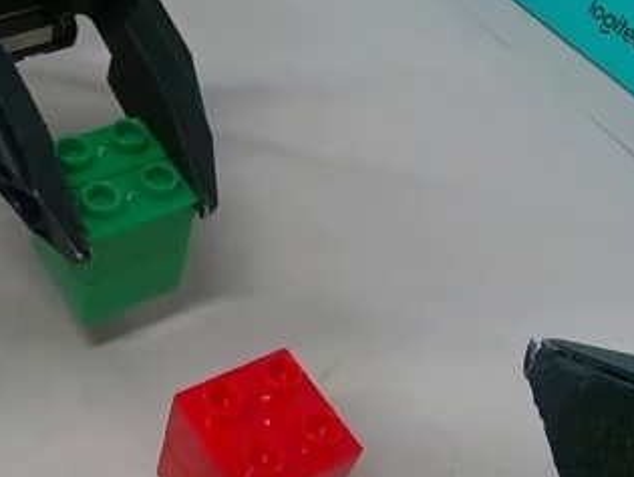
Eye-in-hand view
distance from the spot at pixel (53, 11) to the spot at pixel (101, 385) (millimeters): 99
distance from the spot at pixel (395, 361) to the spot at pixel (594, 109) (millimeters): 182
distance from the spot at pixel (375, 339) to the spot at pixel (584, 184) (millimeters): 128
estimated depth of the spot at pixel (594, 109) (millimeters): 360
the spot at pixel (155, 457) z distance from camera (millimeters): 190
nearer to lens (the spot at pixel (584, 184) / the spot at pixel (395, 361)): spot at pixel (395, 361)
